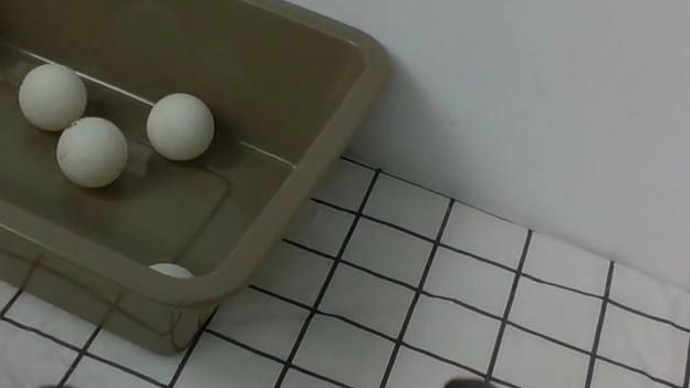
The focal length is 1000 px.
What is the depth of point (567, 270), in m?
0.571
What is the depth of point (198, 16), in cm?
58.3
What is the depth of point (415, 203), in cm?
59.5
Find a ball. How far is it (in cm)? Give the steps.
Position in the image: (51, 87)
Edge pixels: (19, 97), (86, 97)
Size in pixels = 86 − 19 = 67 px
Real size ≈ 3.9 cm
Depth = focal length × real size ÷ size in pixels = 1000 × 3.9 ÷ 67 = 58.2 cm
